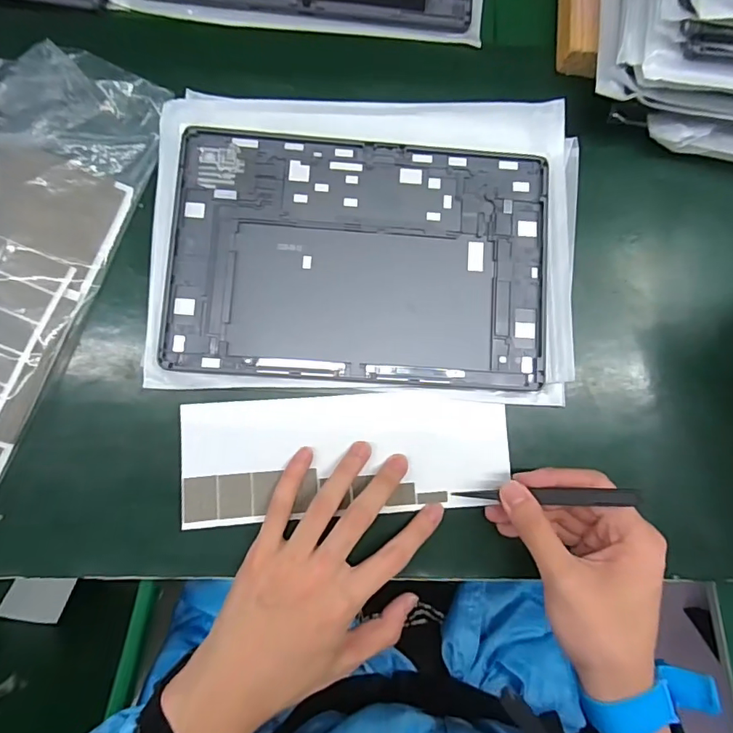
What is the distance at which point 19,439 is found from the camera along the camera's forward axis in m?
0.33

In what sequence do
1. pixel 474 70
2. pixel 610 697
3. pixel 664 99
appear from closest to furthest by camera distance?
pixel 610 697 < pixel 664 99 < pixel 474 70

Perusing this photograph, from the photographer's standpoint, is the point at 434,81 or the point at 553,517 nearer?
the point at 553,517

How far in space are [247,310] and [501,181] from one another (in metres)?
0.20

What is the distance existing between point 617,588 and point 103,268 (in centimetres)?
37.5

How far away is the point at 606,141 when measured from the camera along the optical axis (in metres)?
0.37

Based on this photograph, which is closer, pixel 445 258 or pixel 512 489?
pixel 512 489

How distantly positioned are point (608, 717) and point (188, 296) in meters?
0.35

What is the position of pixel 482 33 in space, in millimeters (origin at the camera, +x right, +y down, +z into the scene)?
(91, -264, 373)

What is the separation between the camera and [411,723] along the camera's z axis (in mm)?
341

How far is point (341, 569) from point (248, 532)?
0.07 m

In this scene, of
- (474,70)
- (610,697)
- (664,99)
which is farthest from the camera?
(474,70)

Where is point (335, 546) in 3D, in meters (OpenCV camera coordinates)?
(-0.018, 0.108, 0.300)

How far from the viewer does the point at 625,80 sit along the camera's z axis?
0.31 meters

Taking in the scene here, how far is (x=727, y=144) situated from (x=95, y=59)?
451mm

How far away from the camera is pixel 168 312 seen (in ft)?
1.06

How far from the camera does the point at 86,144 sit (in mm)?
334

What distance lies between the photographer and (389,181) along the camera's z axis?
1.116 ft

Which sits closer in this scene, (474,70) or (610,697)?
(610,697)

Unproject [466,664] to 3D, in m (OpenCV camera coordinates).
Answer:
(0.085, 0.254, 0.428)

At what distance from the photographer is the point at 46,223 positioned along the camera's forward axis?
1.068ft

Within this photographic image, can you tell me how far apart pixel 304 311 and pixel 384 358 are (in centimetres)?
6.3

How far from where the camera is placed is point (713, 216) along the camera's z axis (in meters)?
0.36
